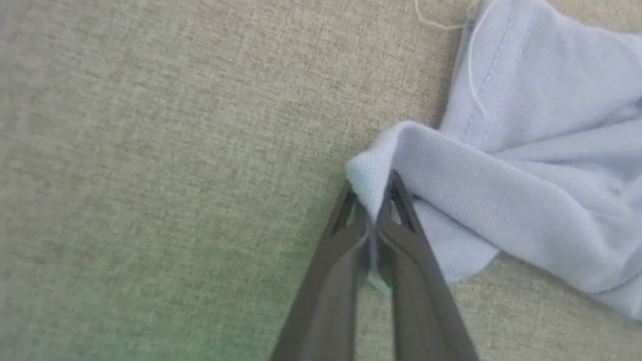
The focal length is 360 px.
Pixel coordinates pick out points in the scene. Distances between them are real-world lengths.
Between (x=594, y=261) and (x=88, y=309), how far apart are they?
0.142 metres

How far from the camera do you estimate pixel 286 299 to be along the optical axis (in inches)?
4.16

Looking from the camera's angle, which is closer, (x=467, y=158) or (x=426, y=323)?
(x=426, y=323)

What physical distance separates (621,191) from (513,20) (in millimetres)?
74

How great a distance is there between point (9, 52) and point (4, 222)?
43mm

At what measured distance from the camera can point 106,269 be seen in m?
0.098

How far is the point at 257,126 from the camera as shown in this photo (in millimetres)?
106

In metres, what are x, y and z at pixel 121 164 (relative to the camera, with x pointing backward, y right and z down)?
(-0.099, -0.053, -0.005)

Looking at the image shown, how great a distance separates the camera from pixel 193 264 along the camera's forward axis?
0.102 metres

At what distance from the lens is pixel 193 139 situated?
103 millimetres

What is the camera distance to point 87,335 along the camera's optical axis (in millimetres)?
97

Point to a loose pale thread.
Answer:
[442,0]

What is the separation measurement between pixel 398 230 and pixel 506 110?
0.065m

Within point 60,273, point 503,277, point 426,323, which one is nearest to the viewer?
point 426,323

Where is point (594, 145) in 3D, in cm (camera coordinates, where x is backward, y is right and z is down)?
(-11.4, 9.6, -1.2)

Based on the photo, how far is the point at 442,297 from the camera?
6.5cm

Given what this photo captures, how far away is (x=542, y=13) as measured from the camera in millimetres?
109
